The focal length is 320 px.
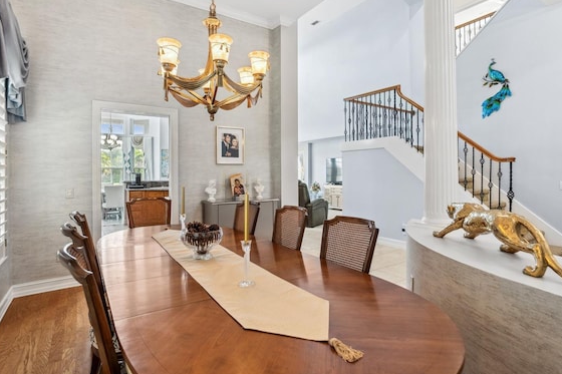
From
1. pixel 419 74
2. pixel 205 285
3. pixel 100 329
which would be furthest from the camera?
pixel 419 74

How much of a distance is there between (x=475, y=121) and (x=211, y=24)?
193 inches

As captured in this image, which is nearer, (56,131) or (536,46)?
(56,131)

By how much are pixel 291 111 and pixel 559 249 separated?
13.4ft

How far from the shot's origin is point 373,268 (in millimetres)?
4152

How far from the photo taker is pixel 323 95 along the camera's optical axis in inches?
399

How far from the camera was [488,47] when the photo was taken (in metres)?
5.15

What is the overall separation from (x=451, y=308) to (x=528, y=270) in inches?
18.0

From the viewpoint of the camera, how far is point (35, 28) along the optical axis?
3.40 metres

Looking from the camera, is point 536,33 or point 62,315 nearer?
point 62,315

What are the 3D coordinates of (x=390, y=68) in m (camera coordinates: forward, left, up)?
(7.56, -2.70, 2.90)

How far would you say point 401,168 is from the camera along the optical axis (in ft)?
17.0

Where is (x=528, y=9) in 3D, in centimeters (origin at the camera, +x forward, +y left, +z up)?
(461, -380, 272)

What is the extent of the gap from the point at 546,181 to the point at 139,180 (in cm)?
582

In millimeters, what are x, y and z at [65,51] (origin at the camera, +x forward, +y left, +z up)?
(3538, 2340, 1481)

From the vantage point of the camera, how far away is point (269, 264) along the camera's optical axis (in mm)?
1818

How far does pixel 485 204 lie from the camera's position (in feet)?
15.5

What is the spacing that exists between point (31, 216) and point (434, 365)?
394cm

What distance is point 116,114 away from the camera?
12.9 ft

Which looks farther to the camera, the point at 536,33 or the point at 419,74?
the point at 419,74

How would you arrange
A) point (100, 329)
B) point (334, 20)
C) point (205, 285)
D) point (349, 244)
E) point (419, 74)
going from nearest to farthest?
point (100, 329), point (205, 285), point (349, 244), point (419, 74), point (334, 20)

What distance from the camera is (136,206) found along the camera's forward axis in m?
3.42

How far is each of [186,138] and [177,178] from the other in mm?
549
